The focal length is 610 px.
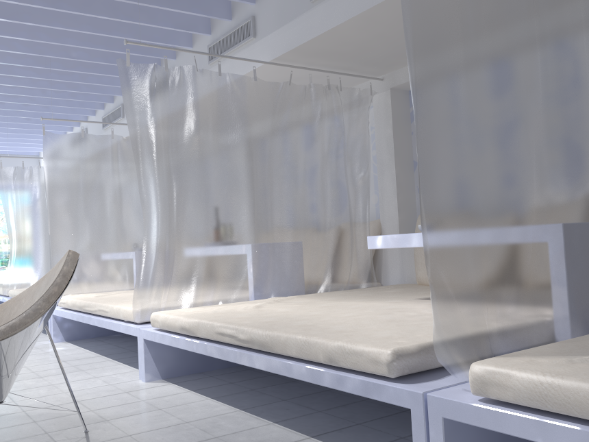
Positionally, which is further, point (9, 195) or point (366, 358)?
point (9, 195)

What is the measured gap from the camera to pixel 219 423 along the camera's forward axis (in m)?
2.55

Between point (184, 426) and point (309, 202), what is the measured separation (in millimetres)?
2022

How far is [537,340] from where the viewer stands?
201 cm

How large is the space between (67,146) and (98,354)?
201cm

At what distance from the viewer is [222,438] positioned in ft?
7.68

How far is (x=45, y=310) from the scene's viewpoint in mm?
2188

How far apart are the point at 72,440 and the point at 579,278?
201cm

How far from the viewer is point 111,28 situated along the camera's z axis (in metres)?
4.79

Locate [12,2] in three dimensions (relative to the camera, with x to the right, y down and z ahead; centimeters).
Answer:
(-189, -147, 407)

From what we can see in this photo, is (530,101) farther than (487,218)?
Yes

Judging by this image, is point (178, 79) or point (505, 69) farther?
point (178, 79)

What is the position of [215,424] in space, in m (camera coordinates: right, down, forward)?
(-0.33, 0.85, 2.53)

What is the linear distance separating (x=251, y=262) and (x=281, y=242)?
32 centimetres

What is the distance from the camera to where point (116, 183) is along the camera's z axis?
5702 millimetres

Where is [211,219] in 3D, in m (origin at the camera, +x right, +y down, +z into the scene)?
(-0.51, -0.01, 3.78)

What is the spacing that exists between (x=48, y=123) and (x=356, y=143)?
16.2 feet

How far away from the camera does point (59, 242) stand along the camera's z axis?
5.41 m

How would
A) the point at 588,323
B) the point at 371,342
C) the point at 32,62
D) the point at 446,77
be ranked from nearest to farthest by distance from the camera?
the point at 446,77 < the point at 371,342 < the point at 588,323 < the point at 32,62

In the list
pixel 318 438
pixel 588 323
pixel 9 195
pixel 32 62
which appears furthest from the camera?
pixel 9 195

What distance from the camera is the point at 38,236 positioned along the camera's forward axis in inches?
290

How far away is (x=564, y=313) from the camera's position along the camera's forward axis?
2042mm

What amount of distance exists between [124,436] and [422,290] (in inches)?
81.0
